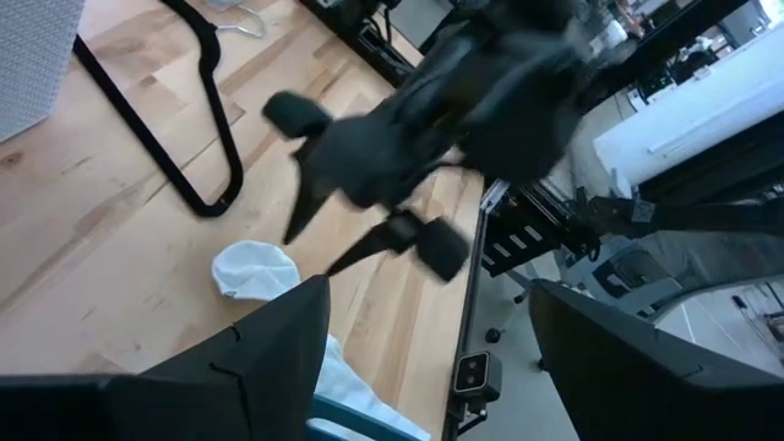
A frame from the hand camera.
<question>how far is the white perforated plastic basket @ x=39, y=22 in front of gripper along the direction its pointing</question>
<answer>6.5 inches</answer>
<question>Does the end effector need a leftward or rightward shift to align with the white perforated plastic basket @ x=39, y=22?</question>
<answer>left</answer>
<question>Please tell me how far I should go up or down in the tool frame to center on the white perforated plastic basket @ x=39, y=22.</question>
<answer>up 3.5 inches</answer>
